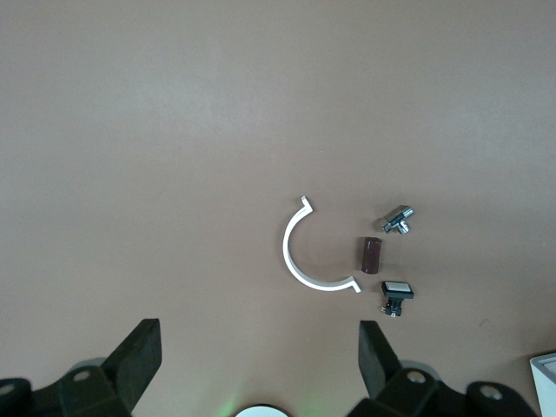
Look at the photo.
<question>Pixel (314, 274) is how far from the camera?</question>
<answer>Pixel (314, 274) sits about 63.3 centimeters away.</answer>
<question>How distant is pixel (342, 294) from the table near (261, 348)?</question>
<answer>Somewhere around 19.7 centimeters.</answer>
<question>What depth would a depth sensor at the camera report for pixel (476, 129)?</question>
<answer>Looks like 56.4 centimeters.</answer>
<question>How far back from the lens is the table near (261, 348)?</question>
<answer>Roughly 67.2 centimeters from the viewpoint.</answer>
<question>Let me know whether pixel (36, 141) is farther from the camera than 100 centimeters. Answer yes or no.</question>
<answer>No</answer>
<question>What is the Euclidean distance between pixel (342, 74) and pixel (191, 397)?</question>
<answer>They're about 70.2 centimeters apart.</answer>
